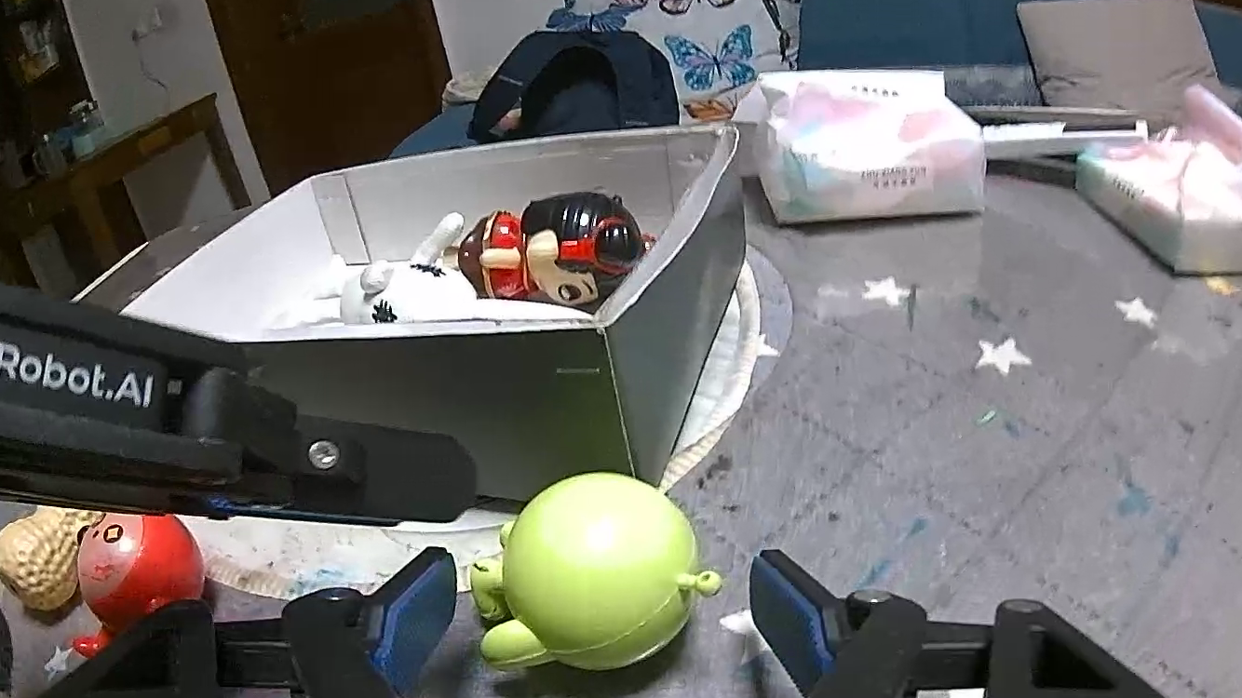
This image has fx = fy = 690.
Question: Can the hand, opened 20 mm, get around the green frog toy located at x=599, y=574? True or false?
Answer: false

Question: Report the depth value at the box located at x=546, y=402.
Answer: approximately 203 mm

Question: depth of the red ladybug toy located at x=138, y=562
Answer: approximately 187 mm

Question: depth check: the green frog toy located at x=599, y=574 vs the dark backpack located at x=562, y=83, which is farther
Answer: the dark backpack

